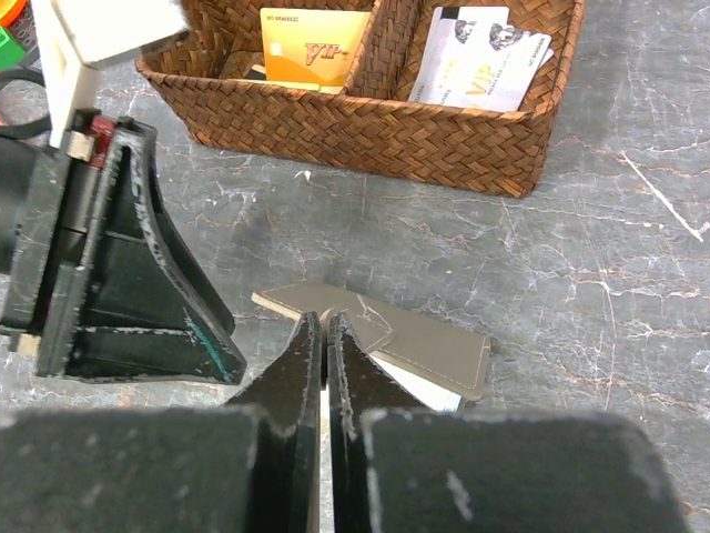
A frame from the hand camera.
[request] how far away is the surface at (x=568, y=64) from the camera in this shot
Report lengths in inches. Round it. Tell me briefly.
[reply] The camera is 9 inches from the surface at (x=568, y=64).
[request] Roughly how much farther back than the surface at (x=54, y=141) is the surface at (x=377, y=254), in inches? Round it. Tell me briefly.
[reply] Just about 6 inches.
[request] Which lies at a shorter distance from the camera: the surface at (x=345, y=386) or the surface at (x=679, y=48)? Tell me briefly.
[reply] The closer one is the surface at (x=345, y=386).
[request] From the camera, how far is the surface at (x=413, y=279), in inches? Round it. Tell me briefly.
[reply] Around 12 inches.
